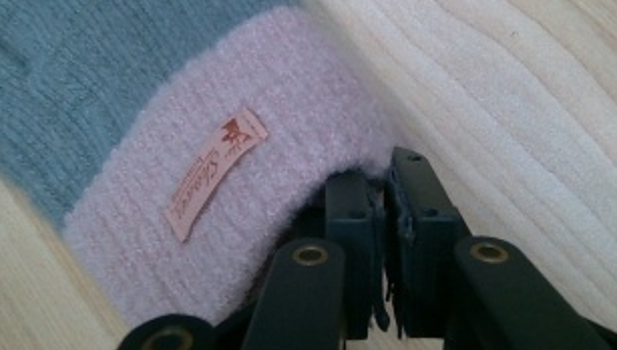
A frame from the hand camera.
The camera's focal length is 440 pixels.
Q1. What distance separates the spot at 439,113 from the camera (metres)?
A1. 0.134

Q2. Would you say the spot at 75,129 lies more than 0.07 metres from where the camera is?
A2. yes

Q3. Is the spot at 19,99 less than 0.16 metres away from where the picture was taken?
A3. yes

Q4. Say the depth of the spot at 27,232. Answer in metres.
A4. 0.143

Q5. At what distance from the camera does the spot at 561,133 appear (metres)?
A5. 0.130

